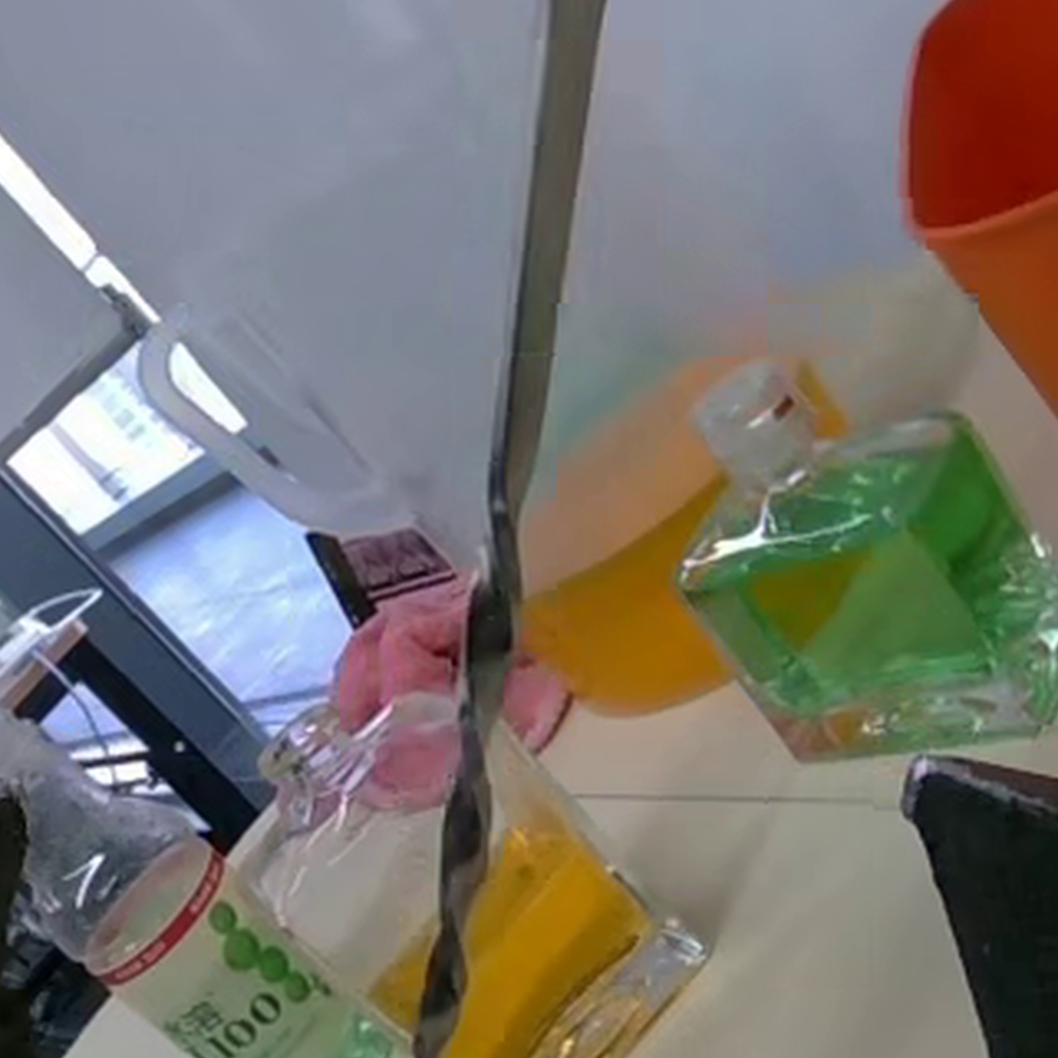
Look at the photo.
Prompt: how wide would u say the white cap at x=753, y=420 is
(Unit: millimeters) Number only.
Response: 30

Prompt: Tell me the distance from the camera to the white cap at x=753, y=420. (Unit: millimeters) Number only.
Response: 390

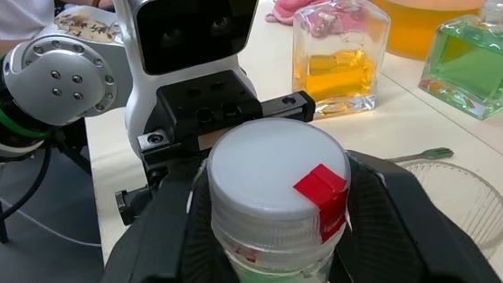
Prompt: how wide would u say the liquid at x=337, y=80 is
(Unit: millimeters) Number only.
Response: 93

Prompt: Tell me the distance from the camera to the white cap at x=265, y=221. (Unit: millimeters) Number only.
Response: 81

